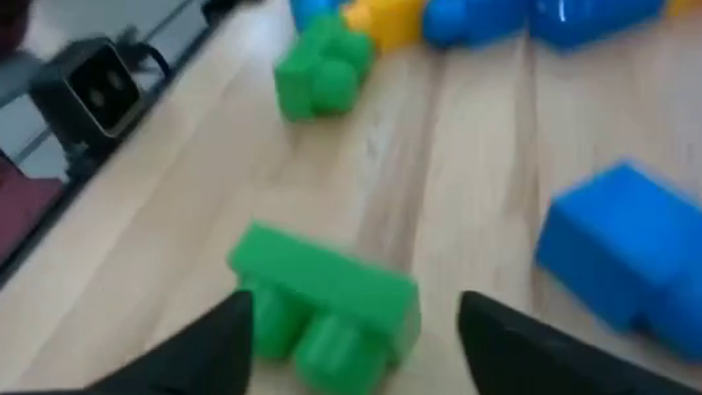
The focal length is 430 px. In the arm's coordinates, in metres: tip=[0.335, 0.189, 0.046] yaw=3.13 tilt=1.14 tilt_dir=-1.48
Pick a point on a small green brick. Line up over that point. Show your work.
Small green brick: pixel (324, 306)
Going straight down, the gripper lands at: (376, 362)
Error right in the image ≈ -0.014 m
Error up in the image ≈ 0.015 m
Image right, in the arm's axes = (cos(yaw), sin(yaw)) = (cos(3.13), sin(3.13)) = (-1.000, 0.012)
Image up, in the arm's axes = (-sin(yaw), cos(yaw)) = (-0.012, -1.000)
Move = error right × image right + error up × image up = -0.014 × (-1.000, 0.012) + 0.015 × (-0.012, -1.000) = (0.014, -0.015) m
Goal = tip + move = (0.335, 0.189) + (0.014, -0.015) = (0.349, 0.174) m
Length of the move = √(0.014² + (-0.015)²) = 0.021 m
Lined up before the move (within 0.02 m)? 0.021 ≥ 0.02, so no
